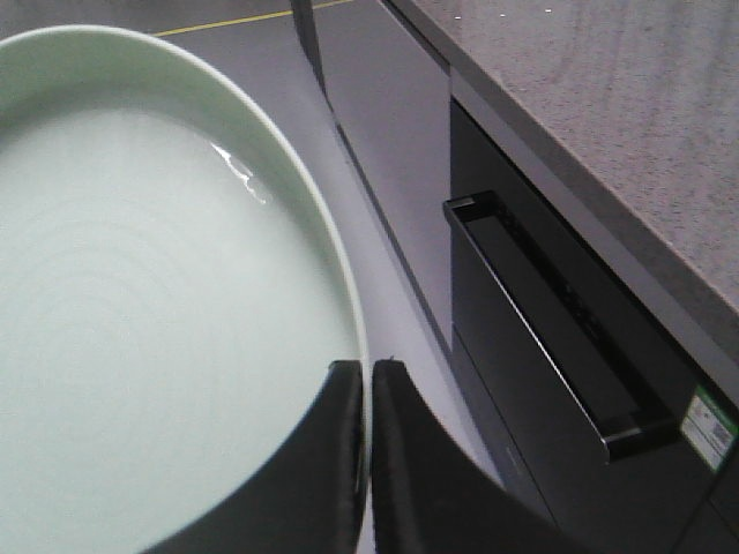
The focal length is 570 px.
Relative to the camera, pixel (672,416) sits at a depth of 50.2 centimetres.
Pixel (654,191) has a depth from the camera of 47.4 centimetres.
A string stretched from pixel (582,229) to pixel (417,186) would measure 65.1 centimetres.
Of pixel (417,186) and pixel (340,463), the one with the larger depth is pixel (417,186).
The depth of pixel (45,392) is 15.6 centimetres.
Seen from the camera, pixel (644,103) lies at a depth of 58.2 centimetres.
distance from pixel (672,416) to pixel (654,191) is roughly 19.8 centimetres
